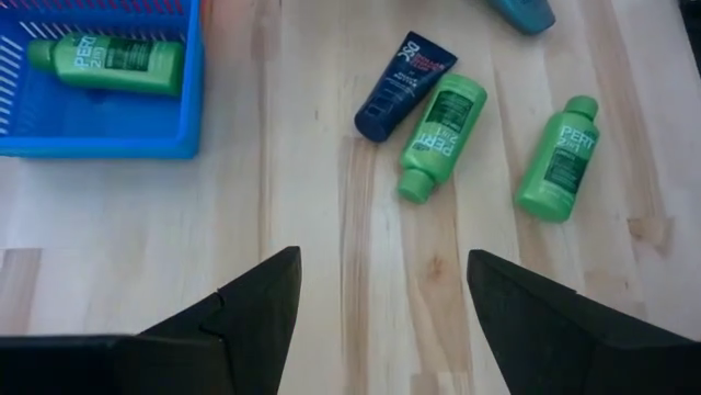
So, is the dark tube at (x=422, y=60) more than 3.3 centimetres away from the straight line the gripper's pointing along?
A) No B) Yes
B) Yes
The dark tube won't move. To reach it, does the blue basket at (x=64, y=121) go up or down in the image?
A) down B) up
B) up
For the gripper to back away from the bright green bottle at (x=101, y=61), is the correct image-space direction up or down?
A) up B) down
B) down
Name the horizontal direction in the image that the blue basket at (x=64, y=121) should be moved to align with the gripper.
A) left B) right
B) right
